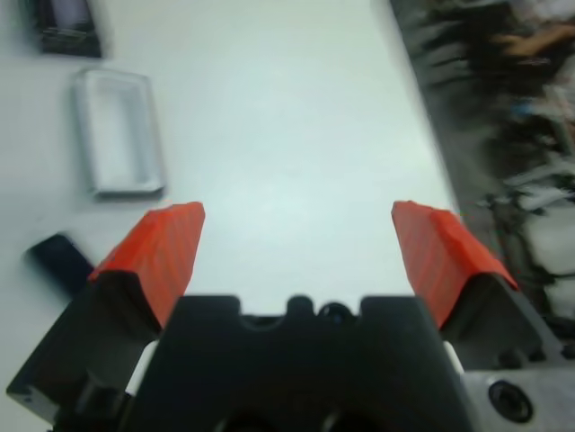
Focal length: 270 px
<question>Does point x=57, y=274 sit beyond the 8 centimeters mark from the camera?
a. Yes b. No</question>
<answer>a</answer>
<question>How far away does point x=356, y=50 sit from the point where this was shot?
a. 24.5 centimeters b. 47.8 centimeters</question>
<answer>b</answer>
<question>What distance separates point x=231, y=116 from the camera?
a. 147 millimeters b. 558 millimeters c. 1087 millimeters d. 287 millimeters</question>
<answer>d</answer>
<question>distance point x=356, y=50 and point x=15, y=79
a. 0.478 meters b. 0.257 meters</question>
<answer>a</answer>
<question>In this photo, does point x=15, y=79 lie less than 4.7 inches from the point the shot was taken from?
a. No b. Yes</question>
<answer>a</answer>
